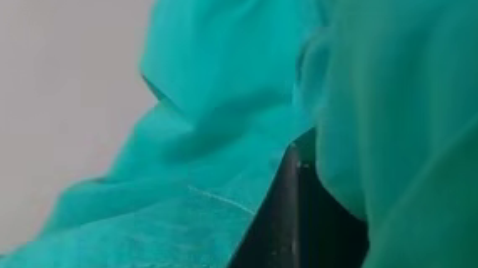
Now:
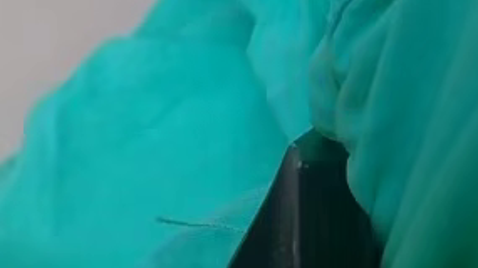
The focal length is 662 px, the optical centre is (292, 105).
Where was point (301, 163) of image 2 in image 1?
on the gripper
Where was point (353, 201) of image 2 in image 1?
on the gripper
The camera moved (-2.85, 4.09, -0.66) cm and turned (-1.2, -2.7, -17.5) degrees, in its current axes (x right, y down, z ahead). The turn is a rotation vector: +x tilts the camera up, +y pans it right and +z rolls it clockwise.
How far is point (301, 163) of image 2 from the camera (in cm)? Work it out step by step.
In image 1: it moves with the camera, so can't triangulate
Depth by eye: about 7.5 cm
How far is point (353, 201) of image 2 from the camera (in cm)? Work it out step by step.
In image 1: it moves with the camera, so can't triangulate
Depth by eye: about 7.1 cm
